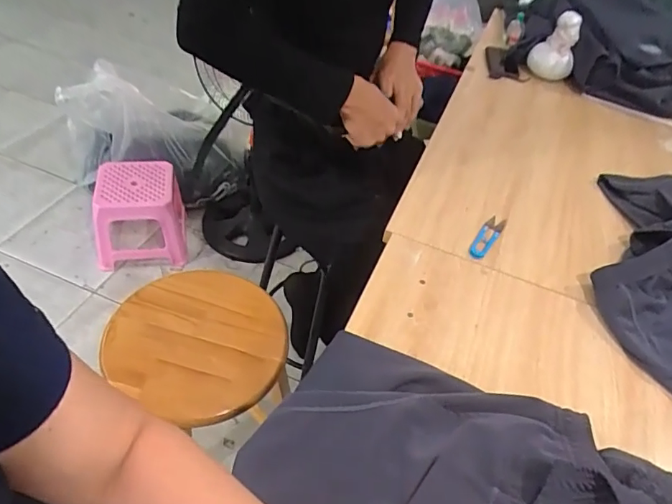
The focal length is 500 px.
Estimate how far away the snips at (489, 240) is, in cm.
81.9
